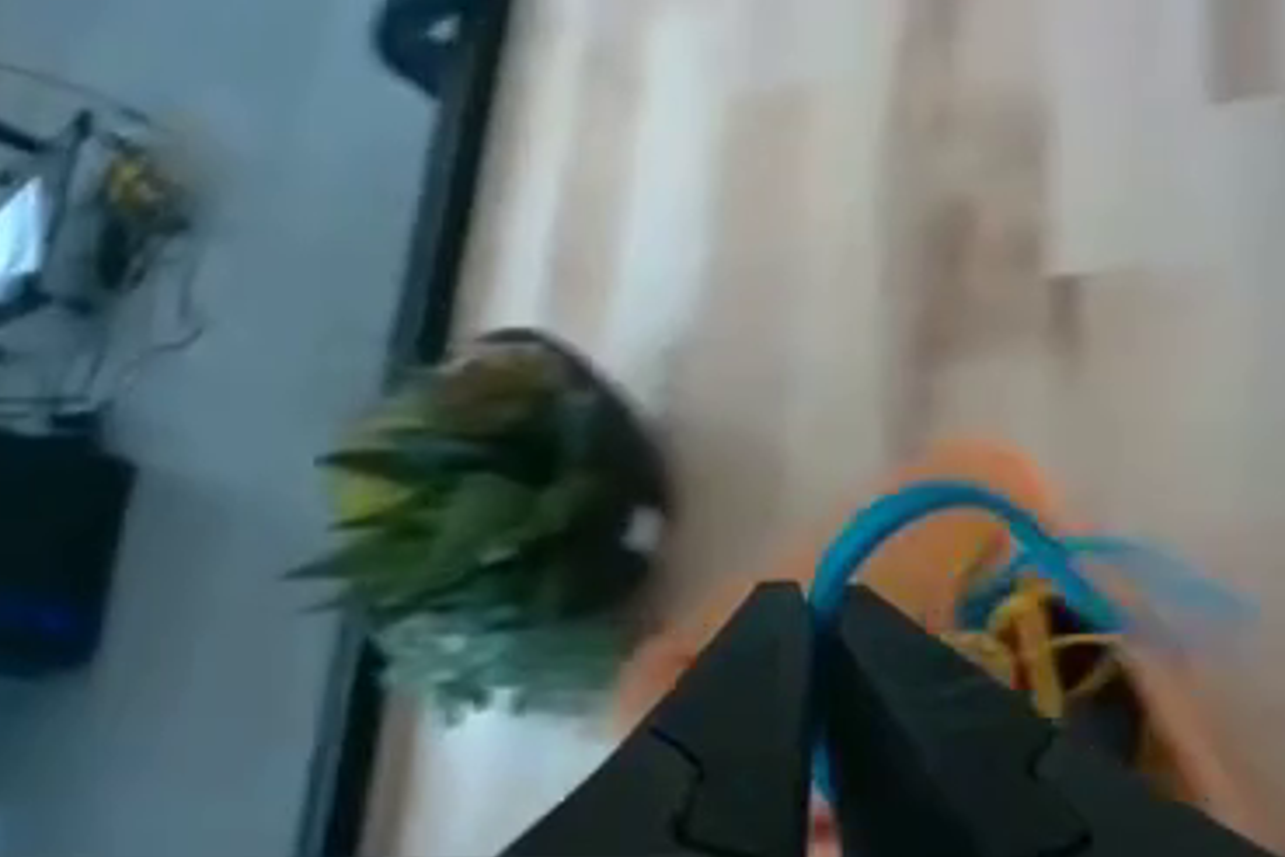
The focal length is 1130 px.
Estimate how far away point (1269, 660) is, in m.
0.262
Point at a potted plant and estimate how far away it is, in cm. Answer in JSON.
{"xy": [499, 496], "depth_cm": 30.9}
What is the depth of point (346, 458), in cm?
31.5
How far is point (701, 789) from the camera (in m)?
0.066
